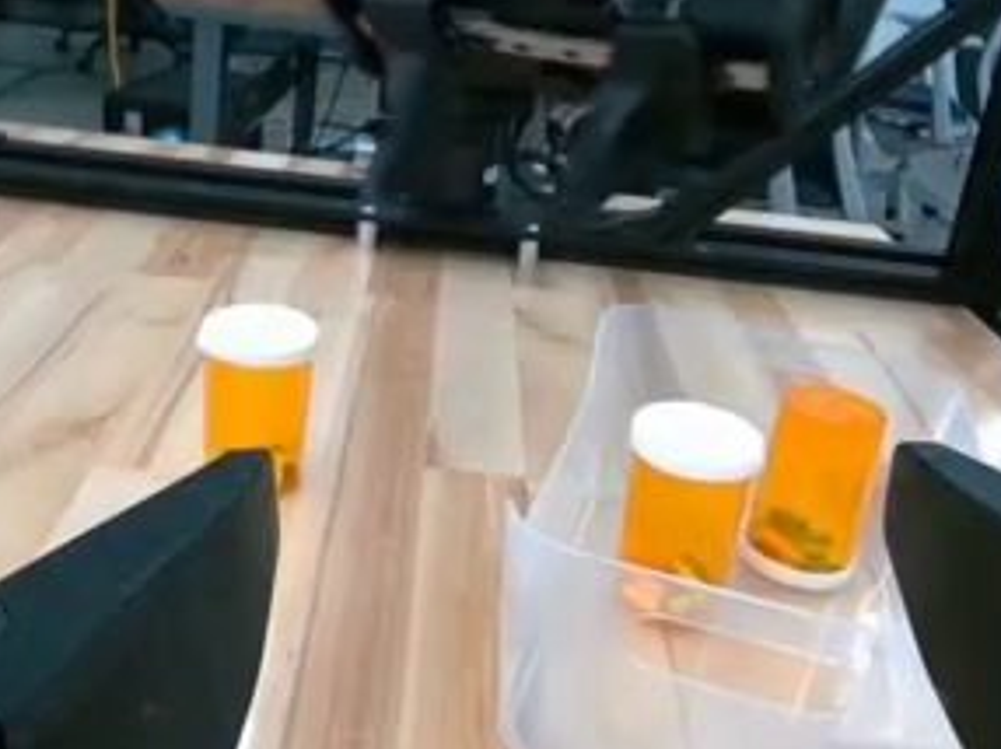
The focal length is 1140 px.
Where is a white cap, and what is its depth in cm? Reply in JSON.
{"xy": [698, 442], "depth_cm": 38.7}
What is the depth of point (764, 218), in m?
0.871
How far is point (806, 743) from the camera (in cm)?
30.8
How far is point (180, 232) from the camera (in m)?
0.750
